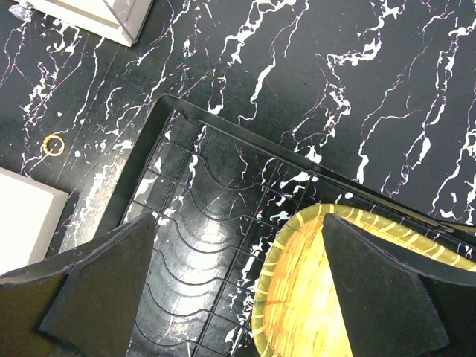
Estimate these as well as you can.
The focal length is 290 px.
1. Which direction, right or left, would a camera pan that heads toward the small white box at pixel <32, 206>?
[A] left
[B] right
[A]
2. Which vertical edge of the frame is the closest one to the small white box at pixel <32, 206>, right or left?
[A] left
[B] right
[A]
